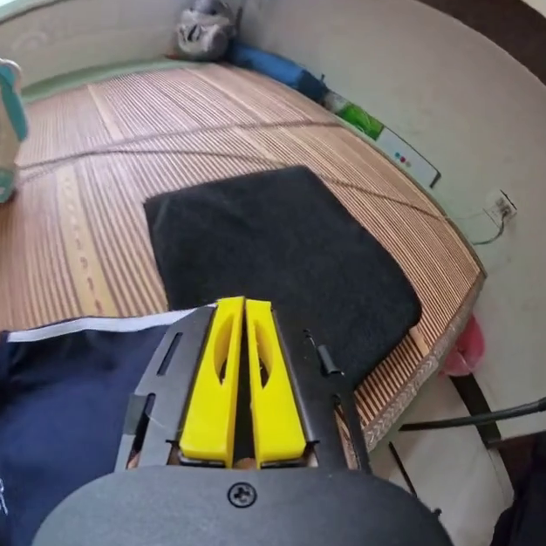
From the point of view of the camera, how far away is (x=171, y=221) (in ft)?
0.974

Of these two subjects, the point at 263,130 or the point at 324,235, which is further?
the point at 263,130

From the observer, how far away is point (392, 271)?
1.251ft

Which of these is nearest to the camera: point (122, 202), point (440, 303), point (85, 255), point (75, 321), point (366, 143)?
point (75, 321)

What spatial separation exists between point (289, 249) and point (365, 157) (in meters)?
0.586

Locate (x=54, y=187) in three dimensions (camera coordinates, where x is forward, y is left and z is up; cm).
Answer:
(34.5, 41.6, 18.5)

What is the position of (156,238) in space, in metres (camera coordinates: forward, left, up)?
(0.284, 0.144, 0.046)

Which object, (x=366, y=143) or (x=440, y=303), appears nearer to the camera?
(x=440, y=303)

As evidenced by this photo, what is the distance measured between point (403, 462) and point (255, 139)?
138.9 cm

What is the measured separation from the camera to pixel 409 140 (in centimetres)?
92.4

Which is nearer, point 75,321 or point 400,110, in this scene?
point 75,321

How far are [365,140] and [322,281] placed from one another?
0.776 meters

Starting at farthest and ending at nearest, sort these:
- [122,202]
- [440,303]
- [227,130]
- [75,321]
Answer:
[227,130]
[440,303]
[122,202]
[75,321]

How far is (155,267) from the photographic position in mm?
316

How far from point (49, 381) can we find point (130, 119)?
0.660 m

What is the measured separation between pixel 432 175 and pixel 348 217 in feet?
2.683

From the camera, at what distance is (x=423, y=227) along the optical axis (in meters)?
0.619

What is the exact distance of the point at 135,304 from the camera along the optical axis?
28.1 centimetres

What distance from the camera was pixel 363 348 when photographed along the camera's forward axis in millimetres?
301

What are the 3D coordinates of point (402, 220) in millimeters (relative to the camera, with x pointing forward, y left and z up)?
(594, -339, 145)

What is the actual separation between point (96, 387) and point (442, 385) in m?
1.626

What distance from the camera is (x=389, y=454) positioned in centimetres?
80.9

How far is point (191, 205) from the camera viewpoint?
32.1cm
